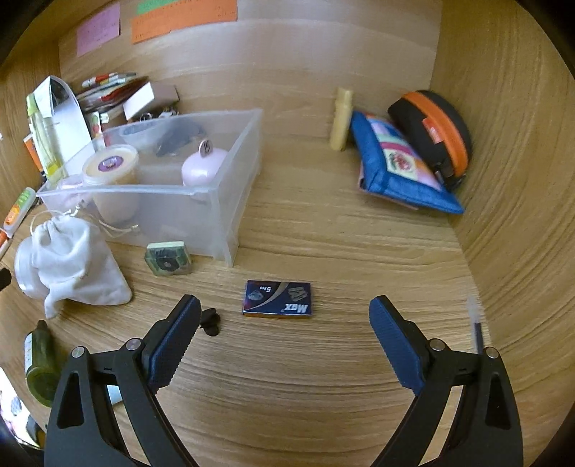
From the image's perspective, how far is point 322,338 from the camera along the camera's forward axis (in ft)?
0.462

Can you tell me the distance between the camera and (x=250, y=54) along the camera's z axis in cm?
25.4

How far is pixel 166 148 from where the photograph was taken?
0.879ft

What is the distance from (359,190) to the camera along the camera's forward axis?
10.14 inches

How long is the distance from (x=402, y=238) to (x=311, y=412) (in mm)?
183

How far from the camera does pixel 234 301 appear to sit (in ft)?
0.515

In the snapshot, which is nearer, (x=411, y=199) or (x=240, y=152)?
(x=240, y=152)

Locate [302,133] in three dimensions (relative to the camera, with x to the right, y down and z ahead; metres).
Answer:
(0.032, -0.182, 0.353)

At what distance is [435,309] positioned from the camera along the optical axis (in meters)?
0.153

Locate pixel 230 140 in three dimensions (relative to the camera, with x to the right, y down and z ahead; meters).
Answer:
(-0.067, -0.123, 0.253)

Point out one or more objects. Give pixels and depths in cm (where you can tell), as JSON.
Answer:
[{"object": "black-orange case", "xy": [435, 132], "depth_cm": 17.4}, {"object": "blue pouch", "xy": [395, 165], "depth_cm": 19.3}, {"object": "green bottle", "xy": [41, 363]}, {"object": "clear plastic bin", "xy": [215, 200]}, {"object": "dark blue staple box", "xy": [277, 298], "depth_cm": 15.3}, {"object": "white drawstring bag", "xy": [72, 259]}]

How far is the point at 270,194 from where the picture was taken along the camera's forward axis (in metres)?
0.242

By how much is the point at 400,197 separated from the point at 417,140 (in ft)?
0.260

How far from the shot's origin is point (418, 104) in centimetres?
19.4

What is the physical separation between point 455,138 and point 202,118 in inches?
11.43

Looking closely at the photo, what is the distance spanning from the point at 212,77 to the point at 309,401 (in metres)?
0.430

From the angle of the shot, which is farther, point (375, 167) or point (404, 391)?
point (375, 167)

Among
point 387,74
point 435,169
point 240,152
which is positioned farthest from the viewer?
point 387,74
